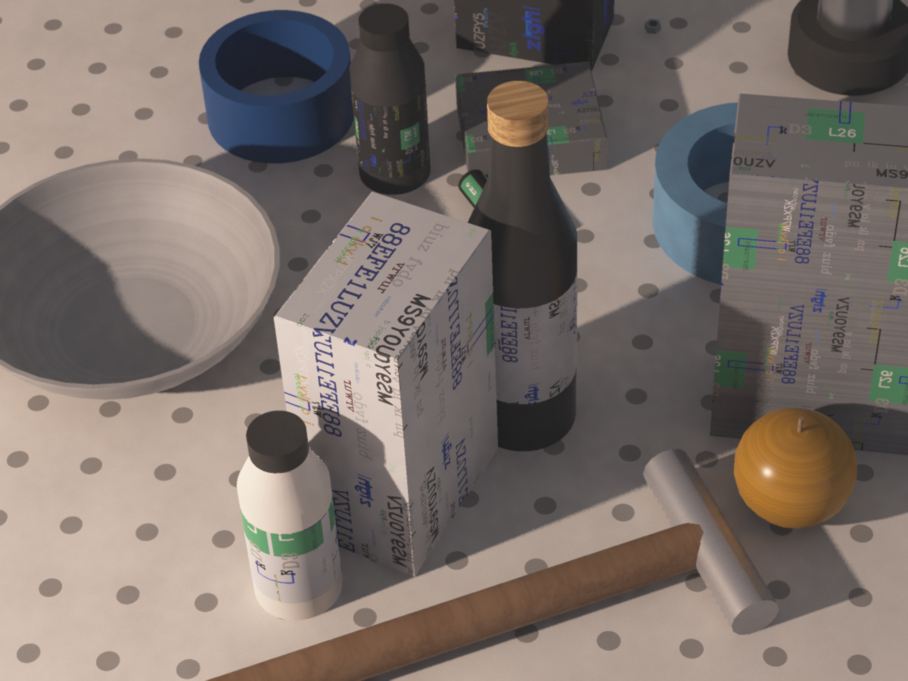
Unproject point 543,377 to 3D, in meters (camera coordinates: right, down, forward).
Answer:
(0.049, 0.020, 1.167)

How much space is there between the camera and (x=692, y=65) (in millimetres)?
1435

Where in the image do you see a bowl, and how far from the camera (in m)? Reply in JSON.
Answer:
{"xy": [129, 277], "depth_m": 1.310}

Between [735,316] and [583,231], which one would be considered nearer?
[735,316]

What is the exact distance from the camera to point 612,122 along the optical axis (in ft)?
4.59

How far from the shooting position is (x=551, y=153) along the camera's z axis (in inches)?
53.18

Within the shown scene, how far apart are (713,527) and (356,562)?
192mm

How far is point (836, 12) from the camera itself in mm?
1381

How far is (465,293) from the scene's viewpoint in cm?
108.3

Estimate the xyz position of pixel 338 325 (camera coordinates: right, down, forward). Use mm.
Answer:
(-56, -7, 1044)

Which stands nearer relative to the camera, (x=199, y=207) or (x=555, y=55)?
(x=199, y=207)

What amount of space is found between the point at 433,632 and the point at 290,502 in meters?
0.10

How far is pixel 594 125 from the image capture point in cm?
135.5

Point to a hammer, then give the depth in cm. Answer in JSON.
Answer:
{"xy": [555, 590], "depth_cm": 111.3}

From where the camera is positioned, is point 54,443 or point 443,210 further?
point 443,210

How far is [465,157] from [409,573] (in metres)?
0.33

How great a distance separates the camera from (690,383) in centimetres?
124.0

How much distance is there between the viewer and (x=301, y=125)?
1364 millimetres

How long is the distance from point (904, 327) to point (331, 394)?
30.2cm
